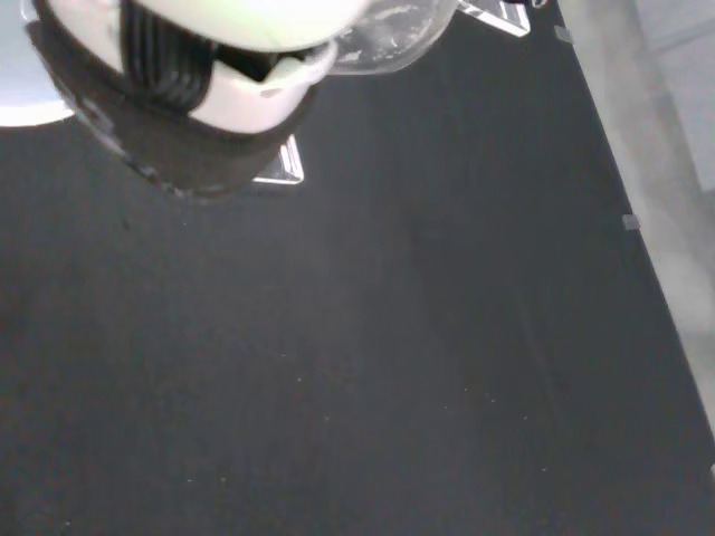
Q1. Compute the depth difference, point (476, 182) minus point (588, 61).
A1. around -45.7 cm

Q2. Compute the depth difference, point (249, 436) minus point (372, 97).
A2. around -15.8 cm

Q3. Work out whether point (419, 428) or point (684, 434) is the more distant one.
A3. point (684, 434)

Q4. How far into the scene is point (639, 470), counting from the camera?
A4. around 62.0 cm

